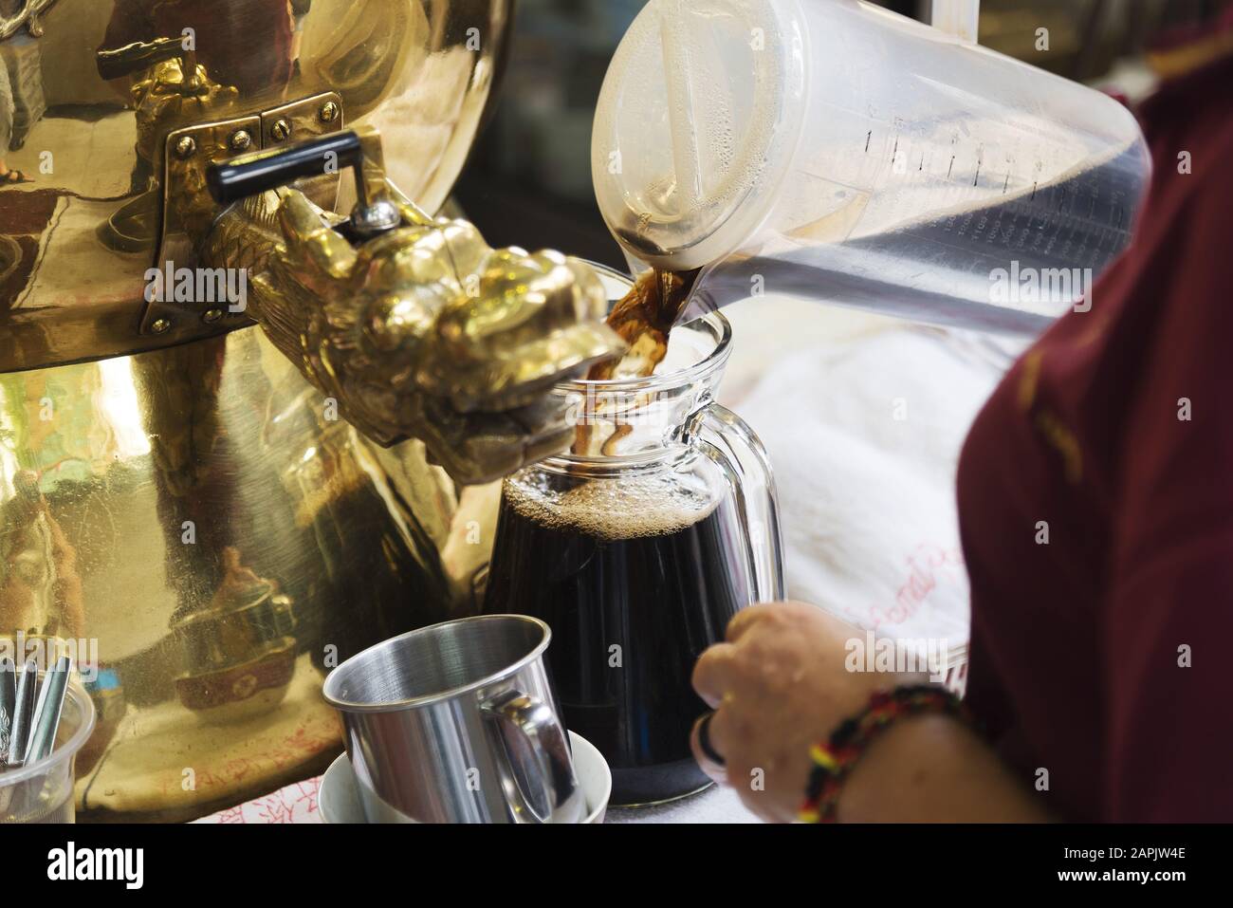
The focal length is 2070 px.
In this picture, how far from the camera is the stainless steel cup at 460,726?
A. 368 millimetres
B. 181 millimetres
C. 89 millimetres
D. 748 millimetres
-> D
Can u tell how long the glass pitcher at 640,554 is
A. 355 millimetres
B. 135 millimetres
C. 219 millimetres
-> C
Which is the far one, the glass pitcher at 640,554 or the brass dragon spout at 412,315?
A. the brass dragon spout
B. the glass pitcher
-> B
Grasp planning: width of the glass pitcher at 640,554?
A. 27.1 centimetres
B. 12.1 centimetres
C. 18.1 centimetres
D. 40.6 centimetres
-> B
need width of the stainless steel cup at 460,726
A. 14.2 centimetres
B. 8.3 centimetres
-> B
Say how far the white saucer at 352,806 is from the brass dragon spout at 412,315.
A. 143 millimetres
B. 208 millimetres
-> B
